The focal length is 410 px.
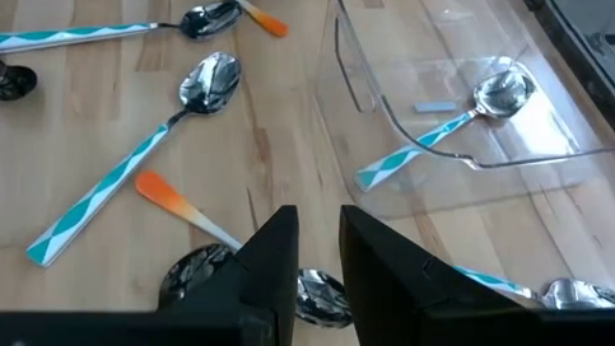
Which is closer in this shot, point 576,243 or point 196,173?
point 196,173

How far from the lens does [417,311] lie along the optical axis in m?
0.064

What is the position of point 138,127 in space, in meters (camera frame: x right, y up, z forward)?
(-0.128, 0.034, 0.305)

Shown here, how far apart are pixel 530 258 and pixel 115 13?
40.1cm

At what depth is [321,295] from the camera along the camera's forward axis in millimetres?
251

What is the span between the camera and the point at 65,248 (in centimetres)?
25.4

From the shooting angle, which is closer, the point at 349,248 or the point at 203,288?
the point at 203,288

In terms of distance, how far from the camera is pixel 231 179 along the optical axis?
0.302 meters

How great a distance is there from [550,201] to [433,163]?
4.04 inches

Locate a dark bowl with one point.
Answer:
[195,274]

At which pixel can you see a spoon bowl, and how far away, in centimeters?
(321, 297), 25.0 centimeters

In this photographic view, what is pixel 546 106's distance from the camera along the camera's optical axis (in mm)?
408

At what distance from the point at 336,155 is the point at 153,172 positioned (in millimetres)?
139

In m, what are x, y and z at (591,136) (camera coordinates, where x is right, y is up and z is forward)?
(0.267, 0.035, 0.399)

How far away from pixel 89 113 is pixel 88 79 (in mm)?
34

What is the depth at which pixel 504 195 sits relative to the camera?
0.345 m

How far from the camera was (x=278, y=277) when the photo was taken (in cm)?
6.8

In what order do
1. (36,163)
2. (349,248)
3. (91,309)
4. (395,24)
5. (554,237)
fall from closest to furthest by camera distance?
(349,248) → (91,309) → (36,163) → (554,237) → (395,24)

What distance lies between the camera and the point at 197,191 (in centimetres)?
29.2
